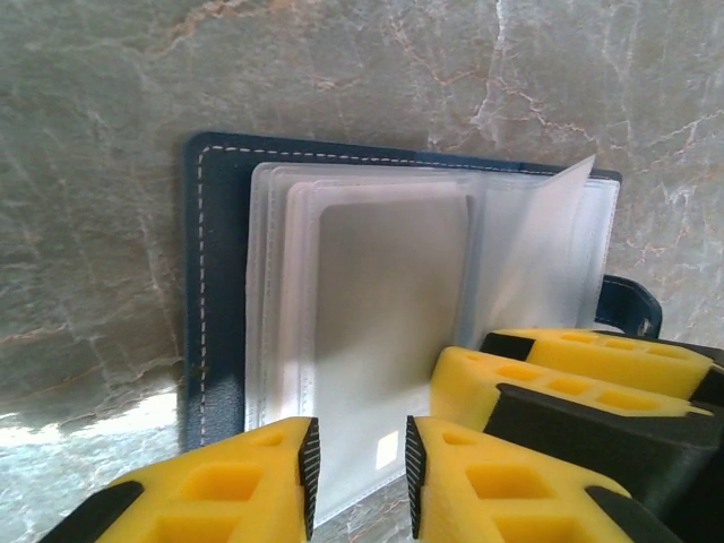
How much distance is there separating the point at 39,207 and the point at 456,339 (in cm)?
11.9

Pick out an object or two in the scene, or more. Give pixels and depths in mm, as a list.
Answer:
- flat grey rectangle (390, 307): 125 mm
- navy cover (215, 283): 99 mm

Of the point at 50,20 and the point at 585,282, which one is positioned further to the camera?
the point at 585,282

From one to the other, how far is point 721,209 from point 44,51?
303 mm

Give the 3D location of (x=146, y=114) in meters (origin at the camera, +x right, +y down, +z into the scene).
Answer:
(-0.041, -0.031, 0.086)

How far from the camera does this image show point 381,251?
0.386 ft

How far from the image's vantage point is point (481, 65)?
126 millimetres

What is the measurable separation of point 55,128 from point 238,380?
64 mm

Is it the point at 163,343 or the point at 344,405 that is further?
the point at 344,405

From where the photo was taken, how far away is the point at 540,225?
155mm

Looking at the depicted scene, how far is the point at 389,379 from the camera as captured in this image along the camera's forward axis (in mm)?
133

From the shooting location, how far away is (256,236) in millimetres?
99

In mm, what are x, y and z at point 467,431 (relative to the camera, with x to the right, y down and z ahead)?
(20, 29, 81)

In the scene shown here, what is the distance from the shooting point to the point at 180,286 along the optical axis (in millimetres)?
98

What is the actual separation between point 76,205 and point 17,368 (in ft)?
0.11

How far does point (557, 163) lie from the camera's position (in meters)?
0.16

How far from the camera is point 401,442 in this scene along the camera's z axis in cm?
14.8

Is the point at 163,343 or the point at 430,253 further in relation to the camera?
the point at 430,253
